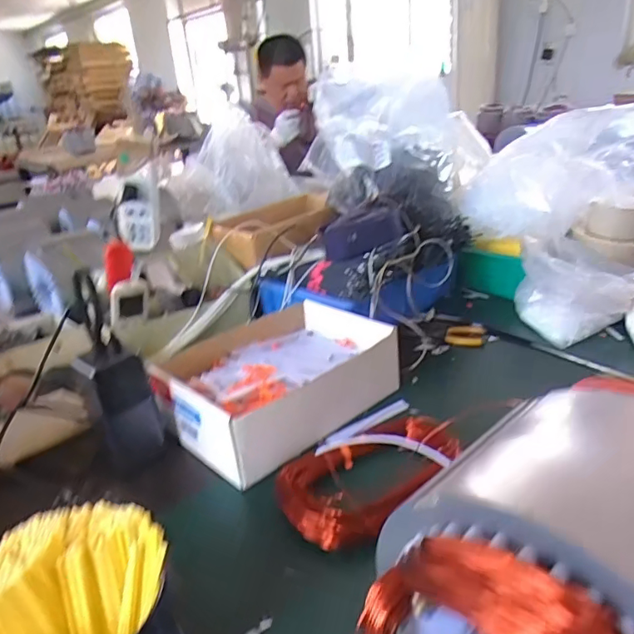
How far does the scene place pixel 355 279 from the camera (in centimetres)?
72.3

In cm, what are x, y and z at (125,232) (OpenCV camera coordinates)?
(-30.4, -13.4, 82.3)

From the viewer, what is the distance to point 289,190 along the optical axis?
148.7 cm

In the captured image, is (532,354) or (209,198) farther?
(209,198)

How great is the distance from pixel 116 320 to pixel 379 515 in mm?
459

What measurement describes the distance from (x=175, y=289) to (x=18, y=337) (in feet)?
0.776

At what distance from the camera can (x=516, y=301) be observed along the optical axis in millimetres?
792

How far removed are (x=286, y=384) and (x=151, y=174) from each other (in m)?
0.434

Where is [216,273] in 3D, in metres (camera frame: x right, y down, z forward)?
(-0.172, -0.075, 0.894)

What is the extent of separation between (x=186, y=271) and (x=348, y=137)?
357 mm

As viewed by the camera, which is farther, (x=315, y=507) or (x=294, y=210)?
(x=294, y=210)

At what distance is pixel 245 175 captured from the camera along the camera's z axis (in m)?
1.467

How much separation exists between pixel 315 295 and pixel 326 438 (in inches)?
9.29

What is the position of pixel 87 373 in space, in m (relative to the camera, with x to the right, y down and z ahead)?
(-0.218, 0.054, 0.494)

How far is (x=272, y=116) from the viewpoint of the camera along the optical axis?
233.4cm

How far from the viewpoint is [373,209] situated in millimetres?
836

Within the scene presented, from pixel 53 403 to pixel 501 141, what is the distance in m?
2.327

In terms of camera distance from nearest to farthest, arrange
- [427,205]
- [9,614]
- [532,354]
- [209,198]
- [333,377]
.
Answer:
[9,614] < [333,377] < [532,354] < [427,205] < [209,198]

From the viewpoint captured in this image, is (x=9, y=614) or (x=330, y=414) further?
(x=330, y=414)

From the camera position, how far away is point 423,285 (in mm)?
771

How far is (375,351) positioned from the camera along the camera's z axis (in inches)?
23.43

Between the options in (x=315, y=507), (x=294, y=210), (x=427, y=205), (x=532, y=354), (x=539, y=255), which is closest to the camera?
(x=315, y=507)

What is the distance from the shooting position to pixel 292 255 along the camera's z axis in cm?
83.4
